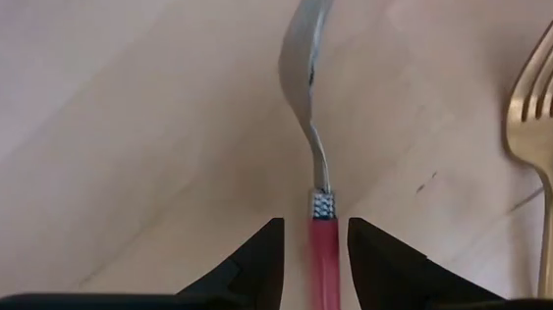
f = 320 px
> Vertically, in the tool's frame, how far is it from the tool tip's line to the gold fork at column 547, row 124 in centimetres?
Up by 3.2cm
> How far should you strafe to line up with the gold fork at column 547, row 124 in centimetres?
Right by 9.4cm
> Please estimate how far the gold fork at column 547, row 124 lies ahead of the gripper tips along its pointing axis. Answer in centimetres.
2.8cm
